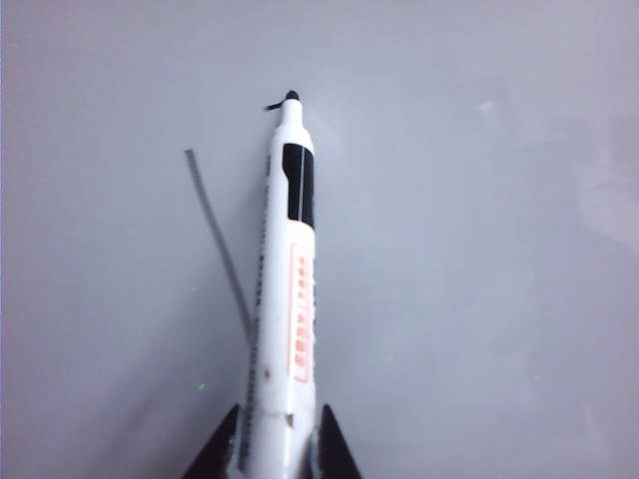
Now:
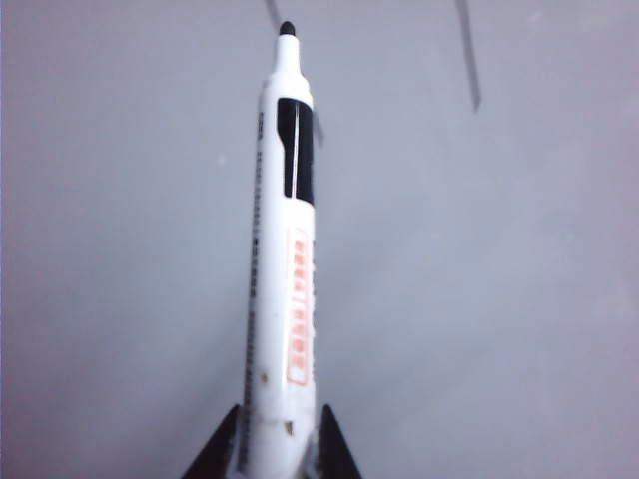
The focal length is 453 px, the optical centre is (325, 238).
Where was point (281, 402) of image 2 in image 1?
moved
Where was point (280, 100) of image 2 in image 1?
moved
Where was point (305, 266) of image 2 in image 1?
moved
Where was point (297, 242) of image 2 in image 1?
moved
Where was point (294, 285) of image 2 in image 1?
moved
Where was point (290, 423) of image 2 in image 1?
moved
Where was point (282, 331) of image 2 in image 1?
moved
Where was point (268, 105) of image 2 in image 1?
moved
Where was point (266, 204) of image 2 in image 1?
moved
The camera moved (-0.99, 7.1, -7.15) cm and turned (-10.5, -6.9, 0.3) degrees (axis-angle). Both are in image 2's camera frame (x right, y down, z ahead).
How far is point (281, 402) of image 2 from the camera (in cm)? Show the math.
In image 1: it moved, so can't triangulate
Depth ~ 8.5 cm
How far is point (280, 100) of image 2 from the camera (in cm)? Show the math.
In image 1: it moved, so can't triangulate
Depth ~ 10.8 cm
